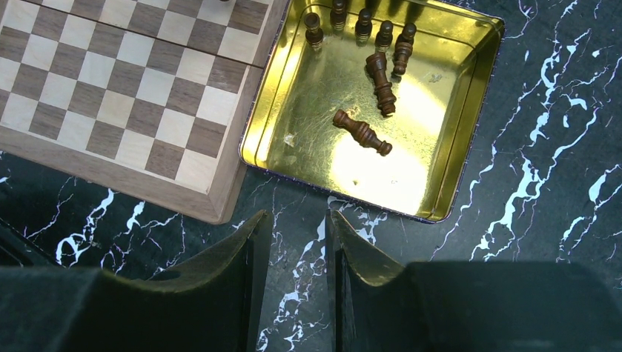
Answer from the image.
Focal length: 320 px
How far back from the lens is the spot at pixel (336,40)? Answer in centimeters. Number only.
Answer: 30.3
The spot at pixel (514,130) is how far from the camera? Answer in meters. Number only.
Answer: 0.289
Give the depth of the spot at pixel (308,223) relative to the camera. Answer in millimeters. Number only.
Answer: 298
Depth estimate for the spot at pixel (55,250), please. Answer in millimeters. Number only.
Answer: 317
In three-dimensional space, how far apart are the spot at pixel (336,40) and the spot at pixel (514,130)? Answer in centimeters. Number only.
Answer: 18.3
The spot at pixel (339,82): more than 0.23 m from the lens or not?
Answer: Yes.
